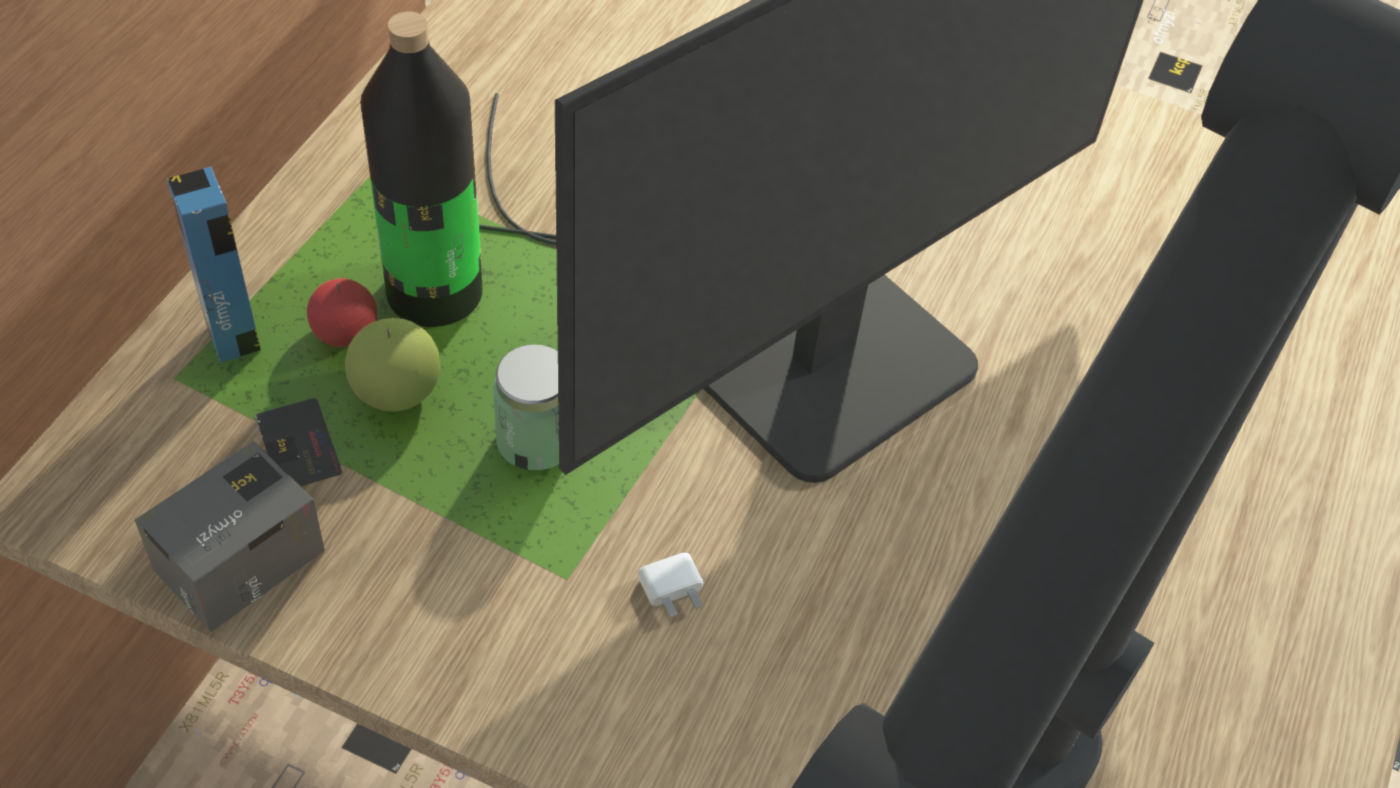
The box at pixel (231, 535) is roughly 13 centimetres across.
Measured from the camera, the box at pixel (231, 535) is 127 centimetres away.
